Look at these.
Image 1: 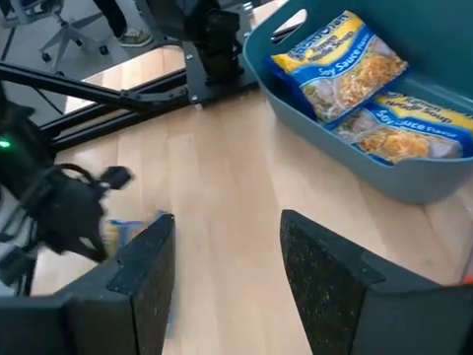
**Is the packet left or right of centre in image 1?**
Right.

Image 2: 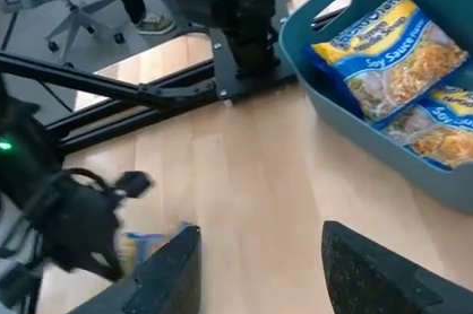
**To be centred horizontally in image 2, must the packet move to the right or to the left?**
Left.

